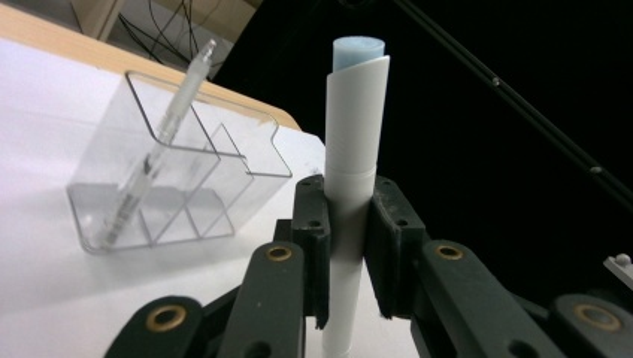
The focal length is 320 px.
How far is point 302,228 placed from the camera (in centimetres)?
7.8

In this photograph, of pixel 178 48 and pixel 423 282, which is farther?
pixel 178 48

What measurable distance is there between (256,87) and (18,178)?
1251mm

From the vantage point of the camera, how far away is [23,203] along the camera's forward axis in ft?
0.647

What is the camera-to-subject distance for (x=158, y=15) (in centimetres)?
200.0

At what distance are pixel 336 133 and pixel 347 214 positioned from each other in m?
0.024

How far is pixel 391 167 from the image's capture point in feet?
4.028

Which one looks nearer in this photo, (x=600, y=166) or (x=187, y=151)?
(x=187, y=151)

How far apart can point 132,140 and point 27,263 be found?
0.090 meters

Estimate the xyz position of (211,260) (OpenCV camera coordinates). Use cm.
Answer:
(-8.6, 6.8, 26.7)

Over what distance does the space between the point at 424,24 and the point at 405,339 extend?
110.2cm

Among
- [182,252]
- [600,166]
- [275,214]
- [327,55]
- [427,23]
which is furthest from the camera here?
[327,55]

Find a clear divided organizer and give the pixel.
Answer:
(224, 160)

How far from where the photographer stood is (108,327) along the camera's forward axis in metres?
0.183

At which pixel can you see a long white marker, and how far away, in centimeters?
(356, 126), 8.0 centimeters

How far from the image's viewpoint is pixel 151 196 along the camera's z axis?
7.50 inches

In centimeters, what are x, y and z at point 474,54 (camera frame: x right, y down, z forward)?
(53.5, -41.8, 107.9)

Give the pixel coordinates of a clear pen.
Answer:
(160, 149)

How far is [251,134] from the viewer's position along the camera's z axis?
288mm

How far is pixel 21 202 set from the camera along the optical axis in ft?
0.647
